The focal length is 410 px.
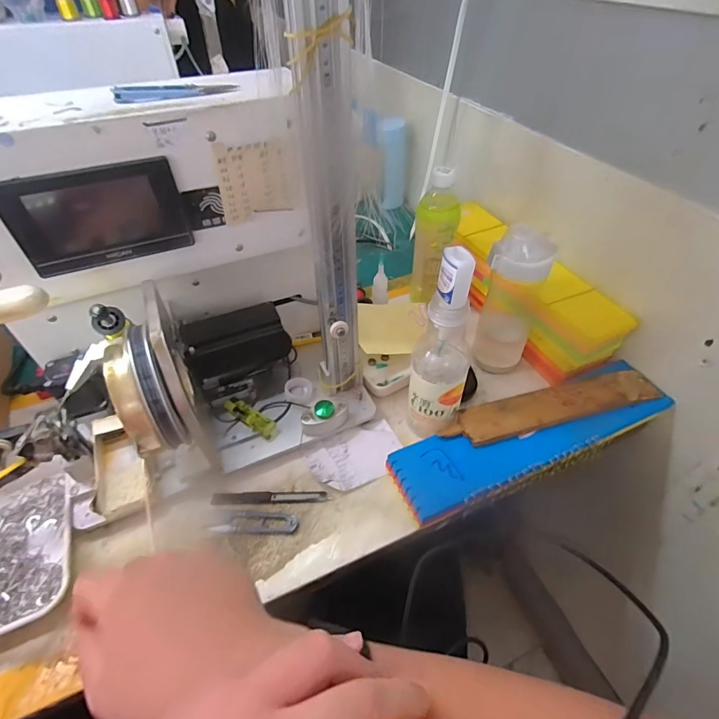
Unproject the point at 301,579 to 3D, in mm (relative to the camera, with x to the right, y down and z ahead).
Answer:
(-55, 211, 401)

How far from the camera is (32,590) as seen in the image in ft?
1.294

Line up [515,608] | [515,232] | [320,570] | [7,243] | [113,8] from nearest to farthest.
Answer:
[7,243] < [320,570] < [515,232] < [113,8] < [515,608]

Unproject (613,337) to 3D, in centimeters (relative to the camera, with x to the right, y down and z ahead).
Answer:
(30.4, -2.7, 49.1)

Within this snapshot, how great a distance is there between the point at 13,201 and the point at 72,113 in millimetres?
83

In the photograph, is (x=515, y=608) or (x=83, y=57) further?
(x=515, y=608)

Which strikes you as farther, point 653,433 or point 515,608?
point 515,608

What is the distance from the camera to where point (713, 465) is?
46.0 cm

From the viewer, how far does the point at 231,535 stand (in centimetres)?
42.8

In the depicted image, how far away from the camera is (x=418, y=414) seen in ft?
1.543

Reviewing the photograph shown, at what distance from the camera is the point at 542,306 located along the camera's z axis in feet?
1.700

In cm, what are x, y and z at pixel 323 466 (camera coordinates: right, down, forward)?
(-4.2, 12.2, 47.8)

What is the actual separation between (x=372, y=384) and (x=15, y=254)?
1.250 ft

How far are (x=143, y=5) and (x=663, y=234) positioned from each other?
931 mm

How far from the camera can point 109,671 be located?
0.238 meters

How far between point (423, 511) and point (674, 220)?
0.400 metres

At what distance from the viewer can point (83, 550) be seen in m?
0.417

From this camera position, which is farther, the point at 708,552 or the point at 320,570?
the point at 708,552

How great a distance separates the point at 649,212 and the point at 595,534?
497 mm

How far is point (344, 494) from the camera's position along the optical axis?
0.456 m

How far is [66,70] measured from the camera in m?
0.752

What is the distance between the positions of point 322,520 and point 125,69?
2.810ft

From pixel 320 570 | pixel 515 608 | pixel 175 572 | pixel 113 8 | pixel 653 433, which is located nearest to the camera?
pixel 175 572
